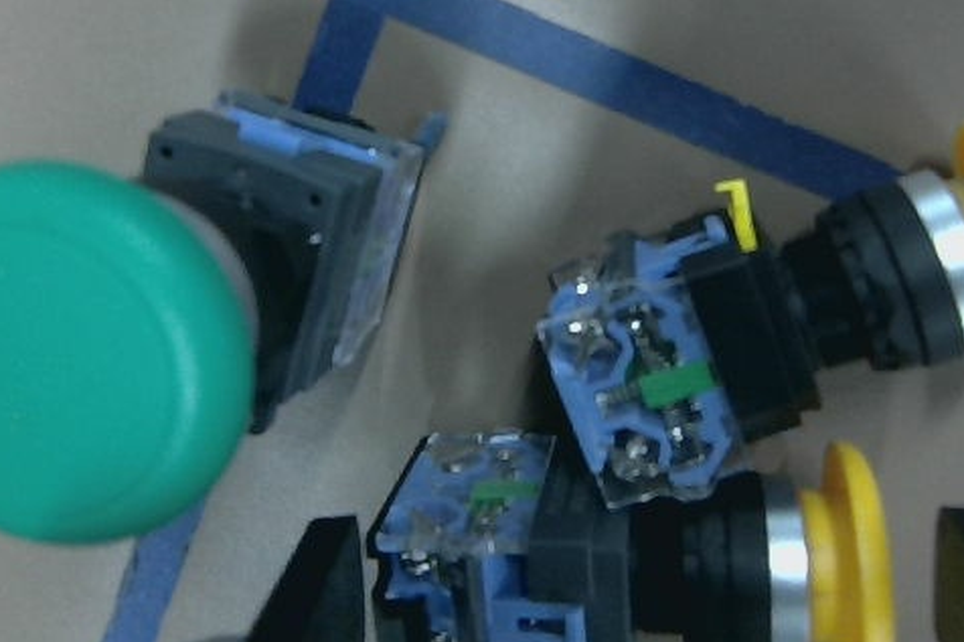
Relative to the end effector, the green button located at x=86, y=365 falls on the left.
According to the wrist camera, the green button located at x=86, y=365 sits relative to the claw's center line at 5.0 cm up.
